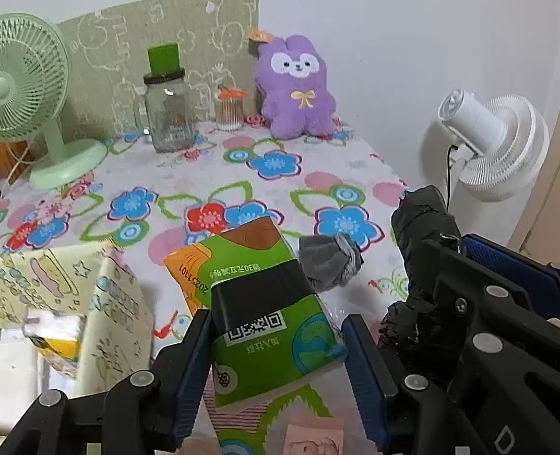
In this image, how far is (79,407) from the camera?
62 millimetres

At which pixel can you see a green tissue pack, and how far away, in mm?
[268,310], 115 mm

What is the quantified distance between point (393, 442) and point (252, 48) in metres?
0.675

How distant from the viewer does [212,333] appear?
0.111 m

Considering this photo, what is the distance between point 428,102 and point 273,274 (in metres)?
0.806

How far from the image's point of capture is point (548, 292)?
81 mm

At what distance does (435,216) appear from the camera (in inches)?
5.28

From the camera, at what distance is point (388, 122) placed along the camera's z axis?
75.6 cm

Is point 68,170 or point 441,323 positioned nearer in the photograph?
point 441,323

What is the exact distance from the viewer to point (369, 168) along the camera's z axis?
482mm

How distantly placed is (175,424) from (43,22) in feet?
1.687

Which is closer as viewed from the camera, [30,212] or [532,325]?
[532,325]

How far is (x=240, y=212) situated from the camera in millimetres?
395

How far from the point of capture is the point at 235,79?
0.619 meters

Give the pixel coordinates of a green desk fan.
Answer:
[18,91]

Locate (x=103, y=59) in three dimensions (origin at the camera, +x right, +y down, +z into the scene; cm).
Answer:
(-35.8, -34.6, 51.6)

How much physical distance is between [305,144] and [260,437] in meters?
0.466

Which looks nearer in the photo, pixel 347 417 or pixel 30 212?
pixel 347 417

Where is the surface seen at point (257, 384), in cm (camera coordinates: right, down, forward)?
(-0.8, 5.3, 9.9)

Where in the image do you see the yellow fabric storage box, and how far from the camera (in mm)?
(117,315), 184 mm

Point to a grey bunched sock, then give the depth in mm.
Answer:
(331, 260), 284 mm
